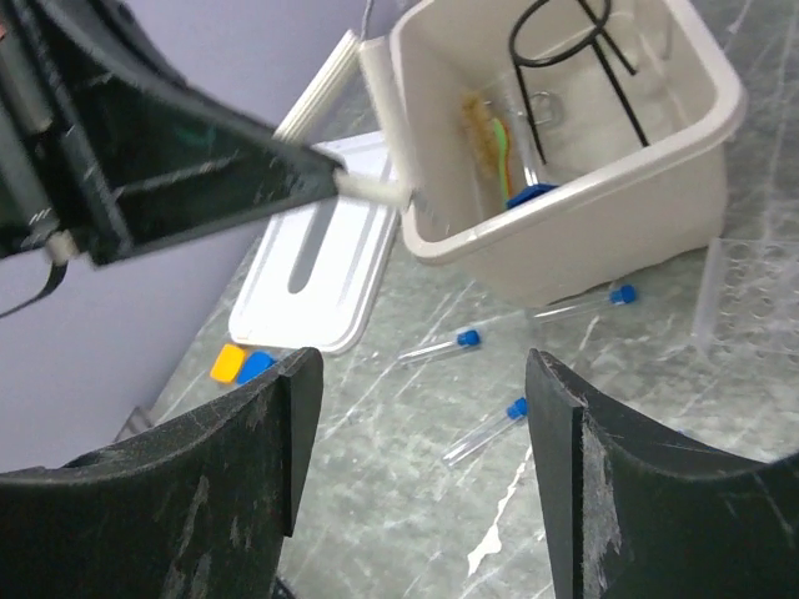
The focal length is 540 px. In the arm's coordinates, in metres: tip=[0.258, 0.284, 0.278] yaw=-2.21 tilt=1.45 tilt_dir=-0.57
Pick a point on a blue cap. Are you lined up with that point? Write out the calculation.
Blue cap: at (513, 408)
Where the gripper would land if lowered straight down: (652, 520)
Gap right in the picture ≈ -0.085 m
Gap up in the picture ≈ 0.088 m
Picture right, in the arm's axes = (cos(yaw), sin(yaw)) = (cos(-2.21), sin(-2.21)) = (-0.597, -0.803)
Picture up, in the arm's axes = (-sin(yaw), cos(yaw)) = (0.803, -0.597)
Move = gap right * picture right + gap up * picture up = -0.085 * (-0.597, -0.803) + 0.088 * (0.803, -0.597) = (0.121, 0.016) m
Target = tip + move = (0.258, 0.284) + (0.121, 0.016) = (0.379, 0.300) m
Length of the move = sqrt(0.121^2 + 0.016^2) = 0.122 m
Lined up (within 0.02 m)? 0.122 >= 0.02, so no
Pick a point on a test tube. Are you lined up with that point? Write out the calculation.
Test tube: at (466, 342)
Where the gripper would land if lowered straight down: (652, 520)
Gap right in the picture ≈ -0.125 m
Gap up in the picture ≈ 0.155 m
Picture right, in the arm's axes = (cos(yaw), sin(yaw)) = (cos(-2.21), sin(-2.21)) = (-0.597, -0.803)
Picture up, in the arm's axes = (-sin(yaw), cos(yaw)) = (0.803, -0.597)
Move = gap right * picture right + gap up * picture up = -0.125 * (-0.597, -0.803) + 0.155 * (0.803, -0.597) = (0.199, 0.008) m
Target = tip + move = (0.258, 0.284) + (0.199, 0.008) = (0.457, 0.292) m
Length of the move = sqrt(0.199^2 + 0.008^2) = 0.199 m
Lined up (within 0.02 m)? 0.199 >= 0.02, so no
